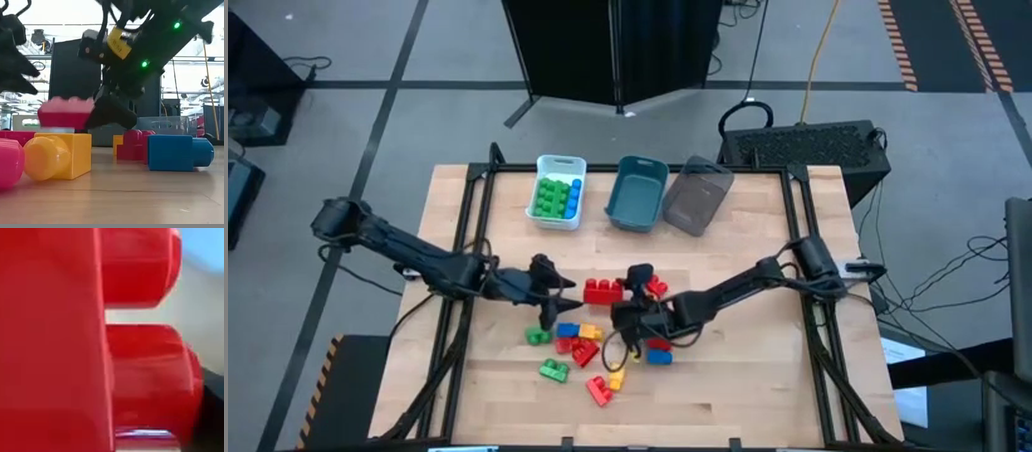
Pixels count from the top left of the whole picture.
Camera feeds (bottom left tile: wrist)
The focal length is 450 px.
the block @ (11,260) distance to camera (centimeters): 7.9
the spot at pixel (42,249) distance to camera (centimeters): 8.1
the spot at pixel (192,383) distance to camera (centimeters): 8.8
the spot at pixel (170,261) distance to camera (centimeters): 9.4
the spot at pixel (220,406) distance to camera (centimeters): 9.0
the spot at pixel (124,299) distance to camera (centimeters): 9.5
